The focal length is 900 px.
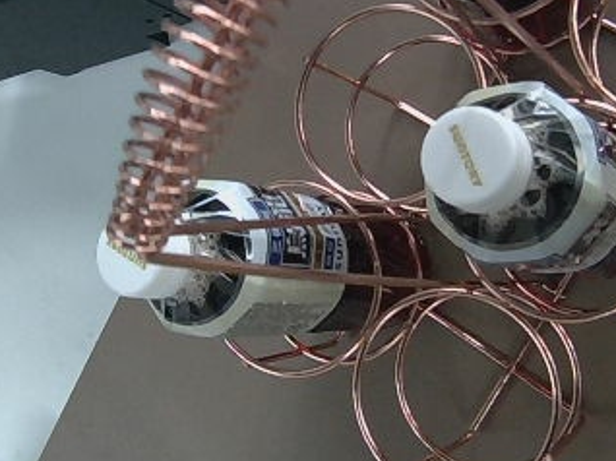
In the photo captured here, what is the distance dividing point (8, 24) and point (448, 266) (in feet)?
1.03

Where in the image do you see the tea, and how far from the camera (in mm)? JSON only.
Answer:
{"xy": [537, 202], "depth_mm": 279}

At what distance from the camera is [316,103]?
1.663ft

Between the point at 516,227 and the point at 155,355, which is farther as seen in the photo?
the point at 155,355

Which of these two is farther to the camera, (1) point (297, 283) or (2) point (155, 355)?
(2) point (155, 355)

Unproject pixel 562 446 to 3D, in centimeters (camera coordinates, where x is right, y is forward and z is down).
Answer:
(12.7, 45.1, 10.8)

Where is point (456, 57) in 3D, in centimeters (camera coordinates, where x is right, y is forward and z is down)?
(7.9, 47.4, -9.2)

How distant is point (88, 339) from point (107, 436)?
0.472 ft

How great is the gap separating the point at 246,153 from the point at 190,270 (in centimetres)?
23.3

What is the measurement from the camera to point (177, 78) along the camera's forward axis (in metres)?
0.23

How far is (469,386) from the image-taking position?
1.544 ft

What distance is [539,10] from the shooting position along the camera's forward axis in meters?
0.38

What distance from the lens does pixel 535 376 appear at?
456mm

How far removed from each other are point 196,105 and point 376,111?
27.1cm

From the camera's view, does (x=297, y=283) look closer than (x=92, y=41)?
Yes

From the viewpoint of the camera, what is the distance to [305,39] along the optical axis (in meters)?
0.51

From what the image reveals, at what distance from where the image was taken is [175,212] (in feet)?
0.81

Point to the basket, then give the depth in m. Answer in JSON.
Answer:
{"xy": [215, 47], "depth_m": 0.230}

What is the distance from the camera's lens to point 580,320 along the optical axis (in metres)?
0.43
